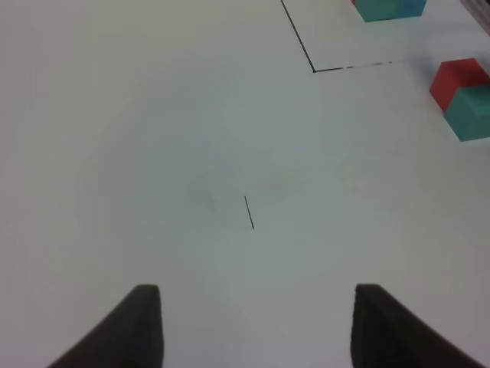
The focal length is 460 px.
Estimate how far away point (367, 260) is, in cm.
39.1
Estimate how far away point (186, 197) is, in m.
0.428
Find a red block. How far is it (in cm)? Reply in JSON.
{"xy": [455, 74], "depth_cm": 48.2}
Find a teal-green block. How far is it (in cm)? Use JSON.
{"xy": [467, 115], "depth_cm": 46.0}
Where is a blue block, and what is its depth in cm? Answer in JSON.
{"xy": [407, 11], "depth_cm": 59.6}
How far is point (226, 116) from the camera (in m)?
0.490
